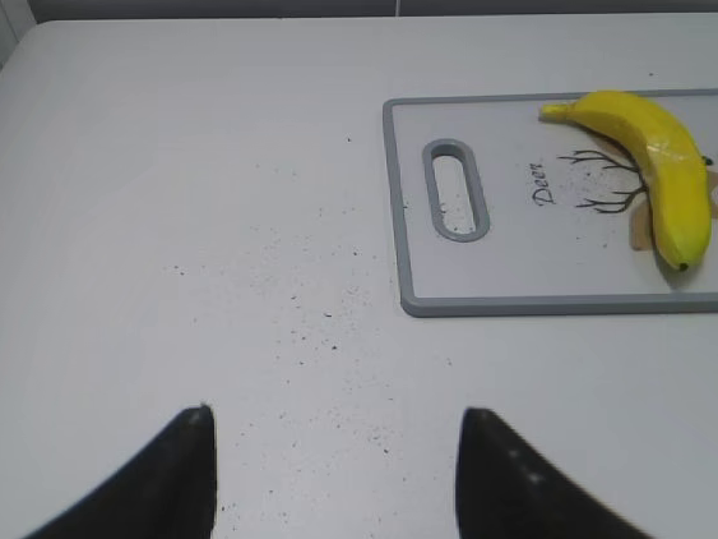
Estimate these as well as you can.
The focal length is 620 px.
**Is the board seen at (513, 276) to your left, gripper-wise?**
No

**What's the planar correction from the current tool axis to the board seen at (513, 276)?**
Right by 12.1 cm, down by 6.7 cm

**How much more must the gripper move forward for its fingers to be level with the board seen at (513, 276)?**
Approx. 29.2 cm

